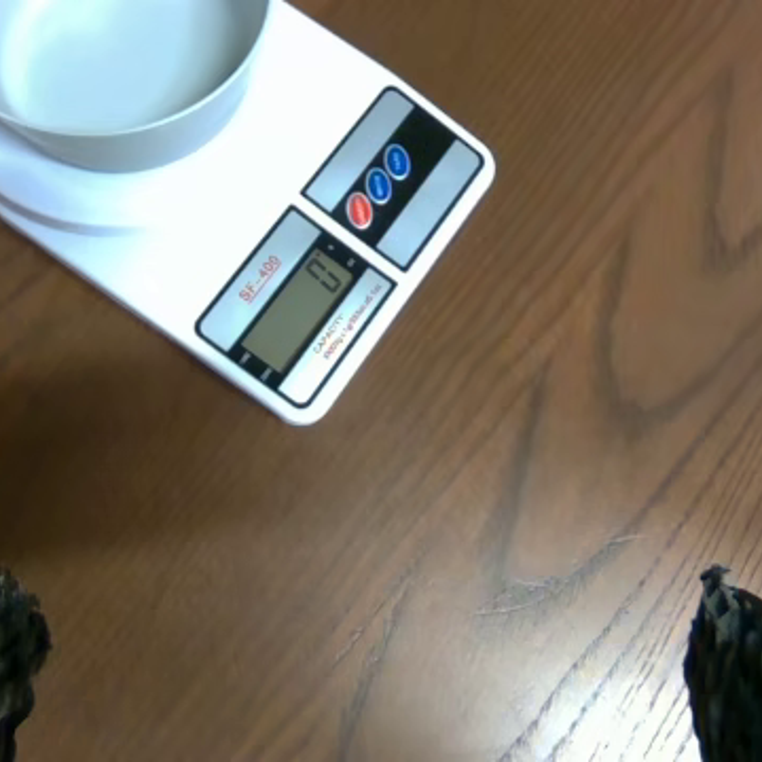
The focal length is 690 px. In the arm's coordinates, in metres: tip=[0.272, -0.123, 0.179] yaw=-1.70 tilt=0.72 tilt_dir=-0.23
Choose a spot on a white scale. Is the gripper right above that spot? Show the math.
White scale: pixel (265, 244)
Spot straight below the gripper: (328, 584)
Error right in the image ≈ -0.029 m
Error up in the image ≈ 0.133 m
Image right, in the arm's axes = (cos(yaw), sin(yaw)) = (cos(-1.70), sin(-1.70)) = (-0.129, -0.992)
Image up, in the arm's axes = (-sin(yaw), cos(yaw)) = (0.992, -0.129)
Move = error right × image right + error up × image up = -0.029 × (-0.129, -0.992) + 0.133 × (0.992, -0.129) = (0.136, 0.012) m
New position = tip + move = (0.272, -0.123) + (0.136, 0.012) = (0.408, -0.111) m
Distance to move = √(0.136² + 0.012²) = 0.137 m
Lined up (within 0.02 m)? 0.137 ≥ 0.02, so no
